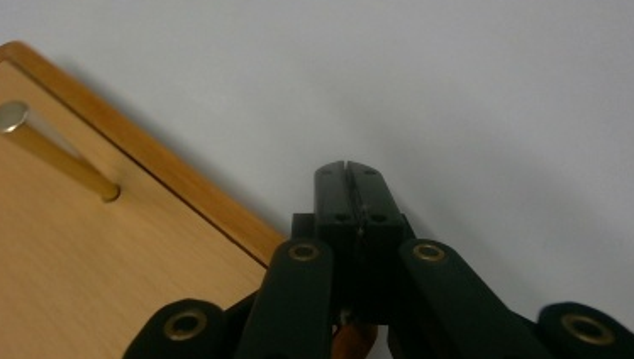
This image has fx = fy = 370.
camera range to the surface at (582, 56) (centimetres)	15
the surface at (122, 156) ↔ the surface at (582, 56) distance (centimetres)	18
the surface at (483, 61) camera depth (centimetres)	15
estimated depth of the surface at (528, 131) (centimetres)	14
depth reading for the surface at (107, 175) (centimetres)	12
